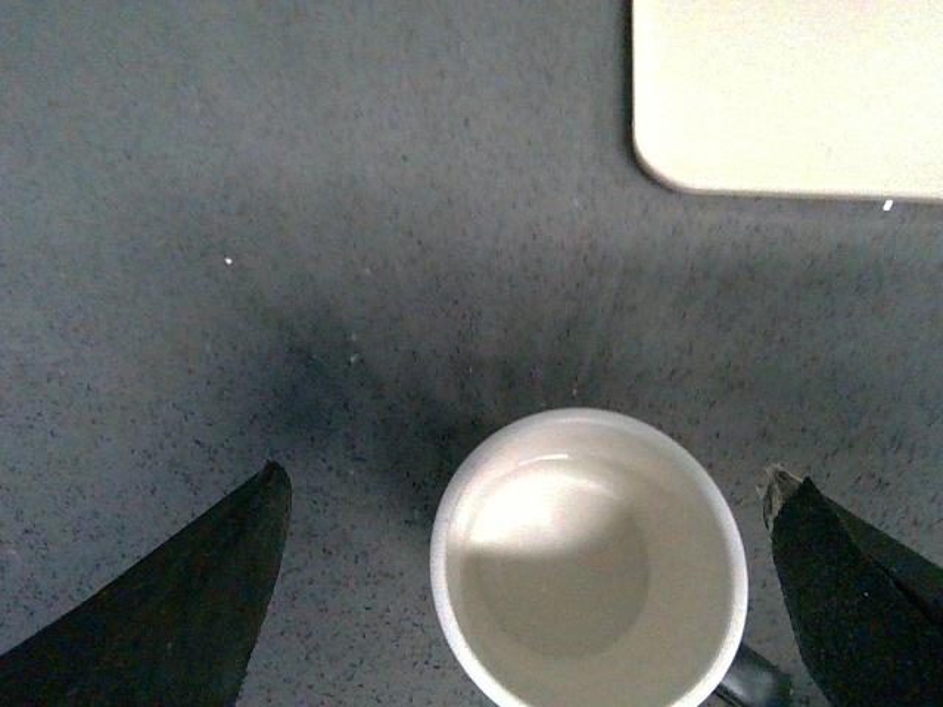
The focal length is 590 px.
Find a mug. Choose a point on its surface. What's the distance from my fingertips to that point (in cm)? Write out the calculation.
Where the fingertips would meet: at (522, 486), depth ≈ 10.2 cm
Mug: at (587, 563), depth ≈ 25.0 cm
Ahead = object depth - fingertip depth = 25.0 - 10.2 = 14.8 cm
Right of the fingertips ≈ 4.1 cm
Down from the fingertips ≈ 6.4 cm
Distance = √(ahead² + right² + down²) = √(14.8² + 4.1² + 6.4²) = 16.6 cm
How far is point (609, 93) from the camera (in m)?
0.341
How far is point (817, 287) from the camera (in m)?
0.286
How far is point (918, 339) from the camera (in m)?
0.273
